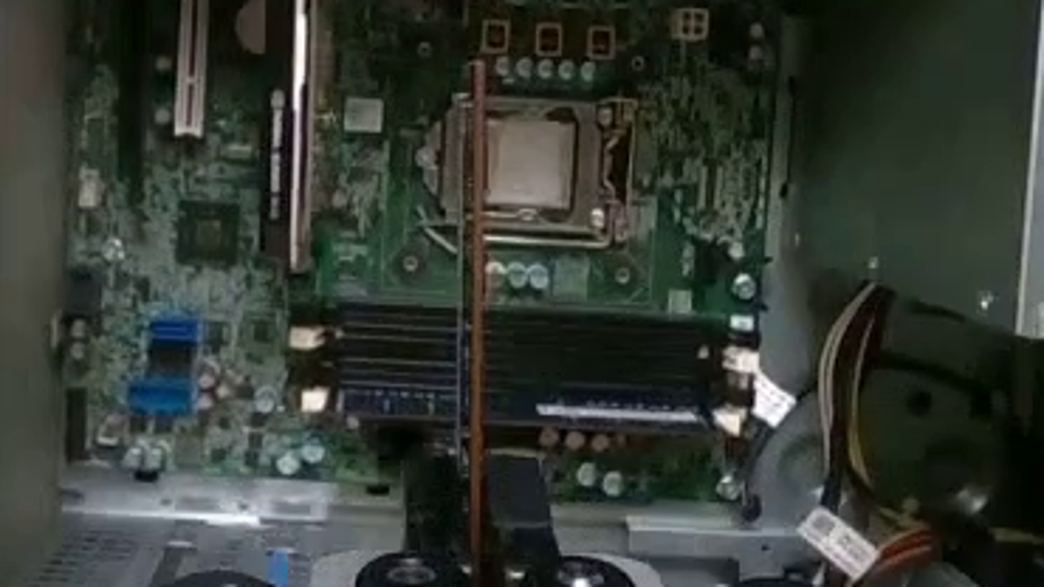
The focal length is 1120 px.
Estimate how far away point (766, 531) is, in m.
0.404
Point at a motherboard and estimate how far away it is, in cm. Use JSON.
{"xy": [275, 52], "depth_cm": 32.5}
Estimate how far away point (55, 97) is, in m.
0.370
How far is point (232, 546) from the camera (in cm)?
38.5
